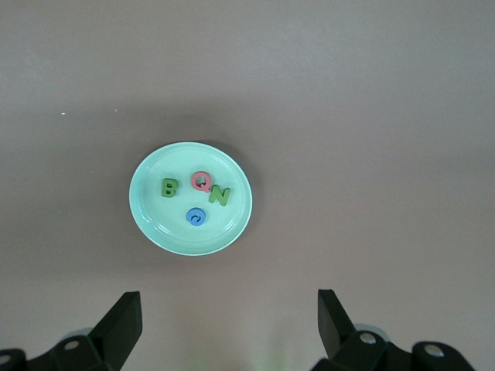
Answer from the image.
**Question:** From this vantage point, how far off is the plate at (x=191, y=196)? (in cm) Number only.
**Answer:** 50.5

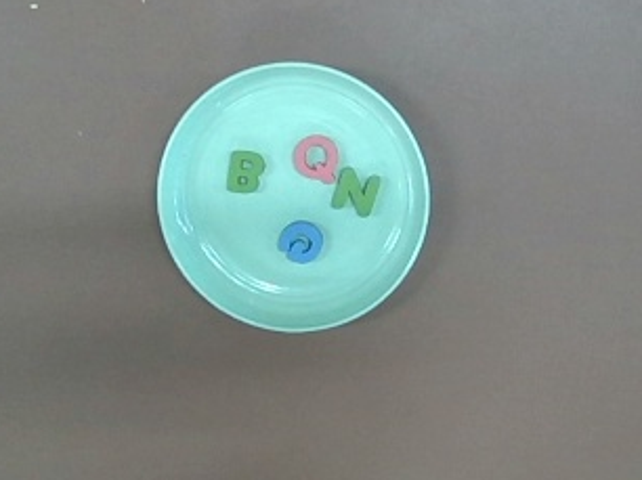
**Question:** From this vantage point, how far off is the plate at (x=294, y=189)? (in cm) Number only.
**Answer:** 61.1

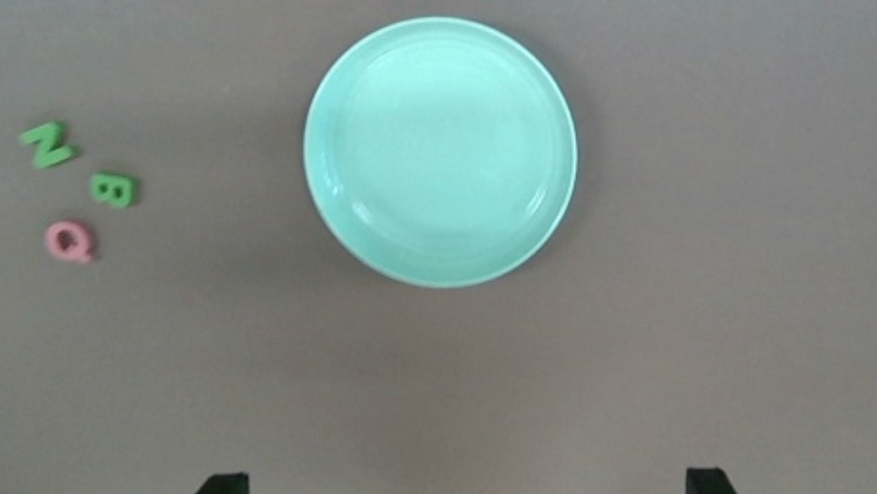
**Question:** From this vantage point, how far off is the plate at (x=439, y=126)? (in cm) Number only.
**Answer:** 55.0

